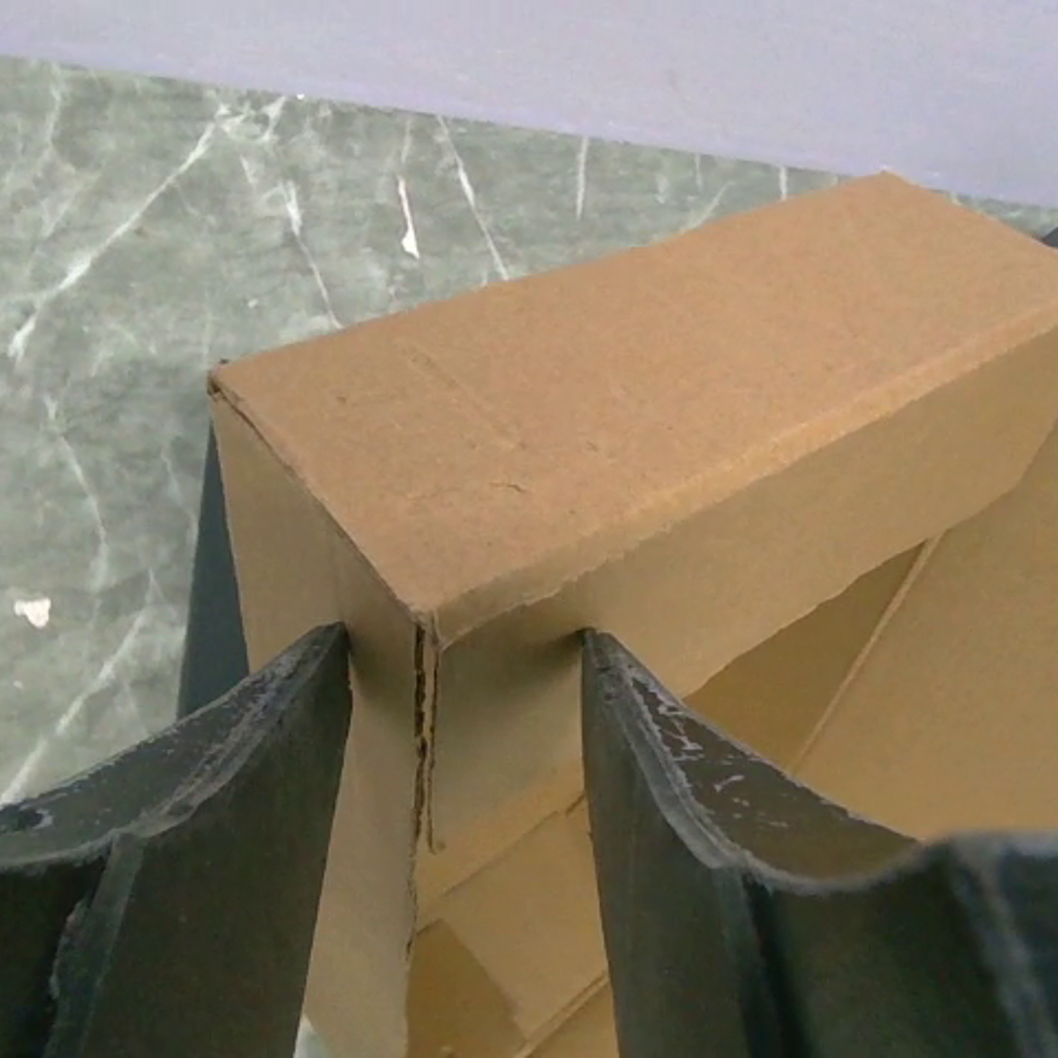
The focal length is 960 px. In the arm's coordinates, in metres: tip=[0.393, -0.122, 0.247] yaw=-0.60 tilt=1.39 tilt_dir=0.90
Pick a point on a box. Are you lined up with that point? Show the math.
Box: at (1008, 541)
Where the gripper would land if it went straight down: (463, 646)
Error right in the picture ≈ 0.166 m
Error up in the picture ≈ 0.067 m
Picture right, in the arm's axes = (cos(yaw), sin(yaw)) = (cos(-0.60), sin(-0.60)) = (0.825, -0.565)
Picture up, in the arm's axes = (-sin(yaw), cos(yaw)) = (0.565, 0.825)
Move = error right × picture right + error up × picture up = 0.166 × (0.825, -0.565) + 0.067 × (0.565, 0.825) = (0.175, -0.039) m
New position = tip + move = (0.393, -0.122) + (0.175, -0.039) = (0.568, -0.161) m
Length of the move = √(0.175² + (-0.039)²) = 0.179 m
Lined up (within 0.02 m)? 0.179 ≥ 0.02, so no
